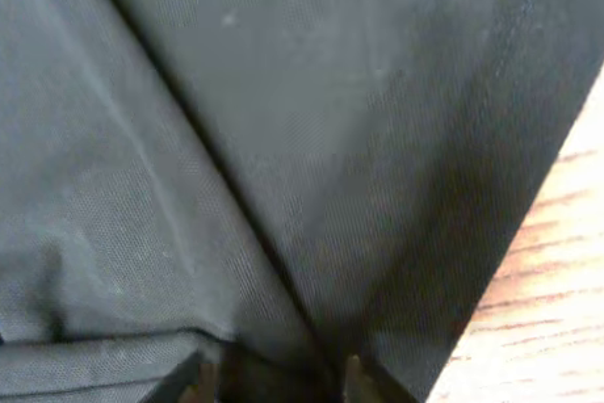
For the fabric at (191, 169), give the up-or-down offset from the gripper's boresight in the wrist image. In mm, please. Just the number. Positive means up. -> +37
How far in the gripper's pointing direction does the fabric at (191, 169) lie beyond the fingertips, in mm? Just the number. -> 34
With respect to the gripper, is the fabric at (191, 169) located on the left or on the right? -> left
